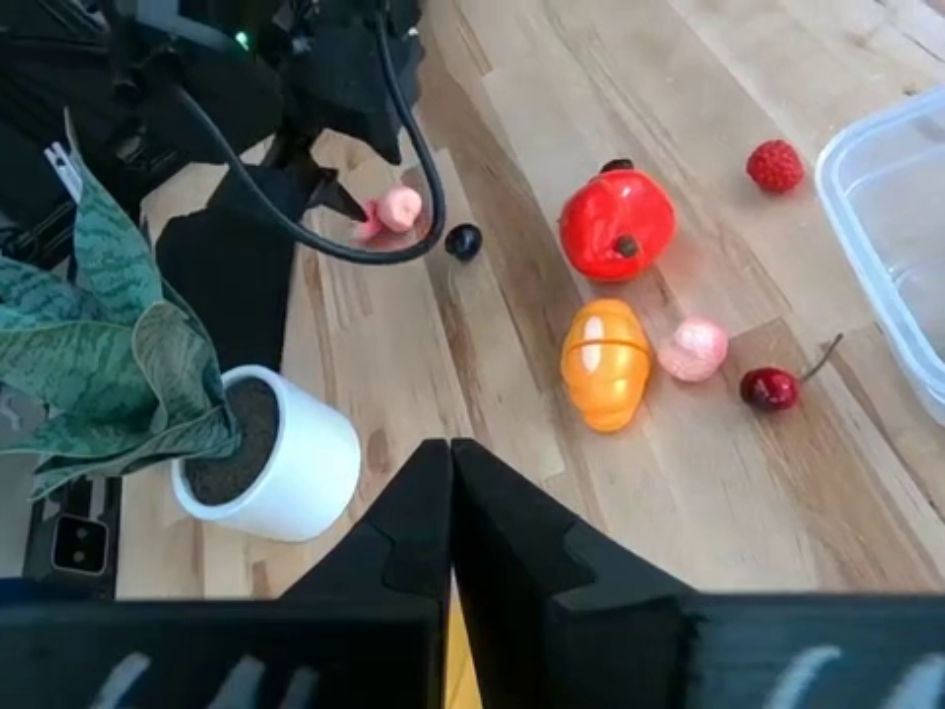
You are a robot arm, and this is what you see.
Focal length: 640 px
**To widen the gap between the red tomato located at (621,213) and the cherry located at (768,385) by moving only the cherry located at (768,385), should it be shoved right or left in the image?**
Right

**Is the red fruit located at (778,170)'s center x pixel coordinate less than the red tomato located at (621,213)'s?**
No

**If you could just squeeze the red tomato located at (621,213) through an opening, would the red fruit located at (778,170) make it through that same opening?**
Yes

**Suppose the image is mirrored top-to-bottom; is the red fruit located at (778,170) then positioned lower in it than the cherry located at (768,385)?**
Yes

